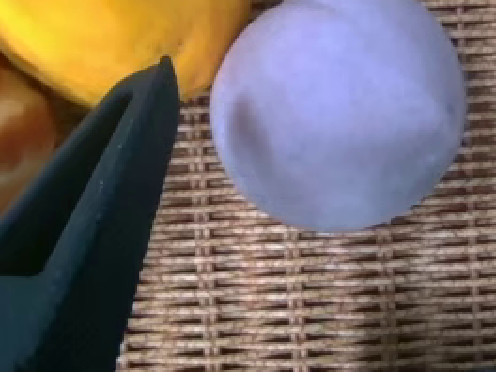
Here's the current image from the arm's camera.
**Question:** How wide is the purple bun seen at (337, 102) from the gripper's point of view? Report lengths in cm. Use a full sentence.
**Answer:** The physical width of the purple bun seen at (337, 102) comes out to 6.6 cm.

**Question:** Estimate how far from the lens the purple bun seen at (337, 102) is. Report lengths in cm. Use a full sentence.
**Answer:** The purple bun seen at (337, 102) is at a depth of 14.4 cm.

